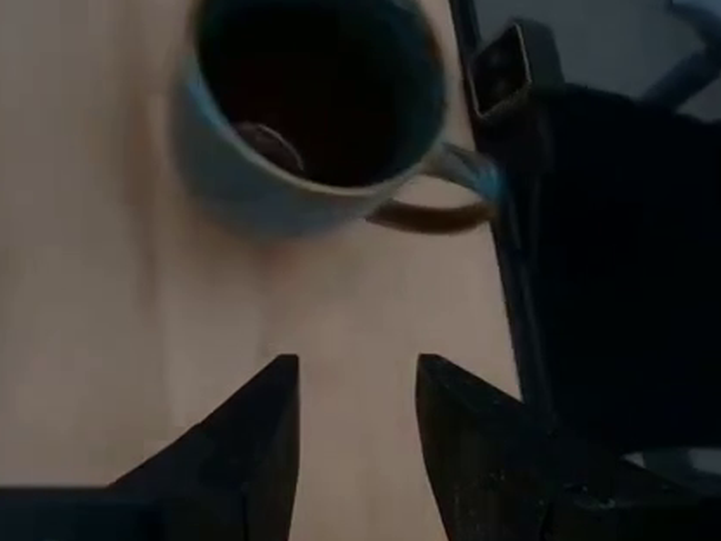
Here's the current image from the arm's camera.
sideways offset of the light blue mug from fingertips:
left 1.2 cm
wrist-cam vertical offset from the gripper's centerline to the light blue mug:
up 5.1 cm
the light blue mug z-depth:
25.9 cm
